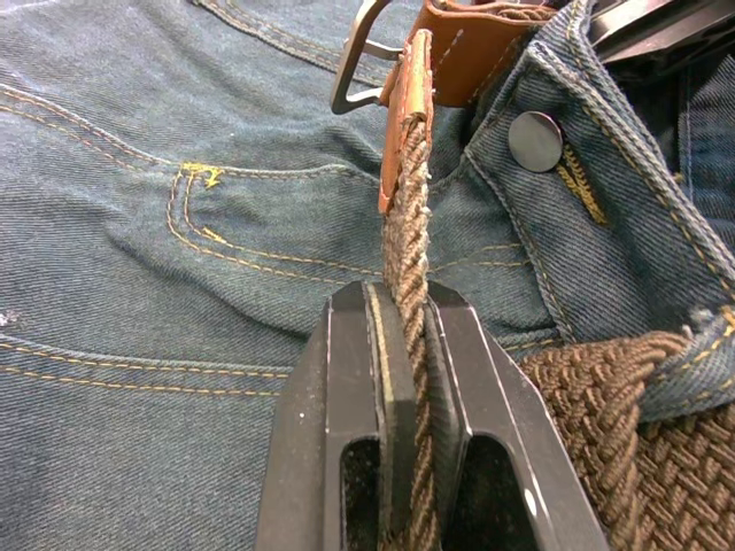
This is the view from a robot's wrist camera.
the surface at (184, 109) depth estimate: 181 millimeters.
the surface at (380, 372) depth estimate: 63 millimeters.
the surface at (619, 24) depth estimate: 104 millimeters.
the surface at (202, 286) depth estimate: 135 millimeters.
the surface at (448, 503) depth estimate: 62 millimeters.
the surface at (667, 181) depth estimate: 86 millimeters.
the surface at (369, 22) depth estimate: 102 millimeters.
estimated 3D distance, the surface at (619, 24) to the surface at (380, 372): 100 millimeters.
